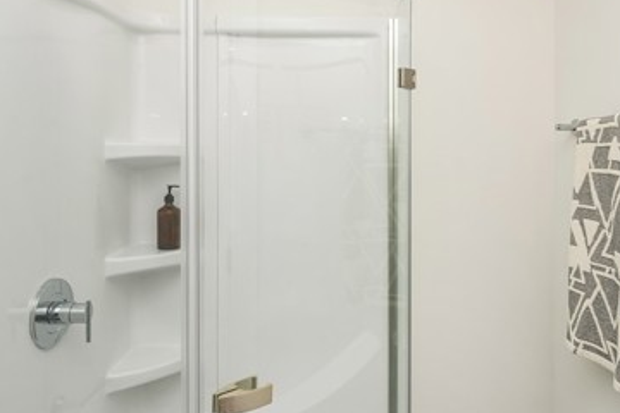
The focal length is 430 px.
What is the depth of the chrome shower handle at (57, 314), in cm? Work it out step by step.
Opposite edges: (50, 277), (50, 349)
True size ≈ 18.6 cm
Size in pixels = 349 - 277 = 72 px
Depth = focal length * true size / size in pixels = 430 * 18.6 / 72 = 111.1 cm
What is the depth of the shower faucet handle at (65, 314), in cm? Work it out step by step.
Opposite edges: (51, 277), (51, 349)
True size ≈ 18.6 cm
Size in pixels = 349 - 277 = 72 px
Depth = focal length * true size / size in pixels = 430 * 18.6 / 72 = 111.1 cm
